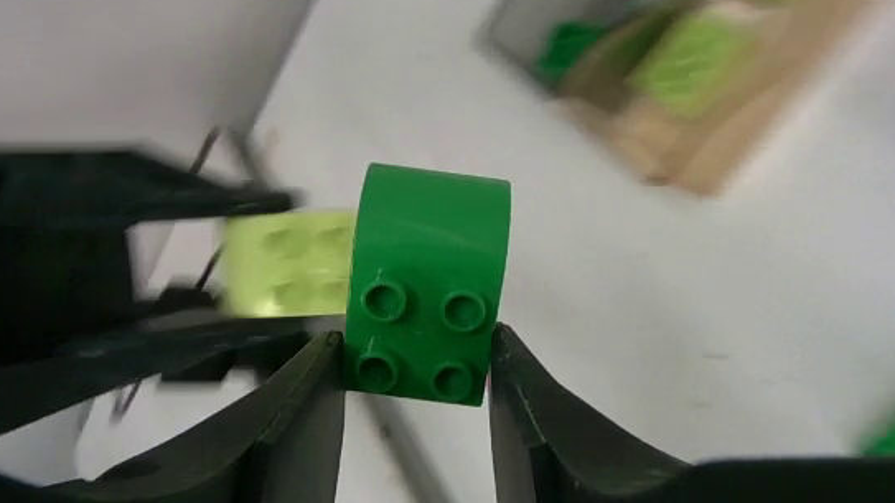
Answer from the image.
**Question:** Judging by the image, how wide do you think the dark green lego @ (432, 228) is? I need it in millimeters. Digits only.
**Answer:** 31

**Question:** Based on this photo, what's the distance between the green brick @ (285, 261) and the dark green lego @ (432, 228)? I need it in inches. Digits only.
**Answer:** 3

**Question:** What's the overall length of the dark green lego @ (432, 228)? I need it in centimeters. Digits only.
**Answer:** 5

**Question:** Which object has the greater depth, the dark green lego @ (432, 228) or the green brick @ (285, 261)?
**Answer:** green brick

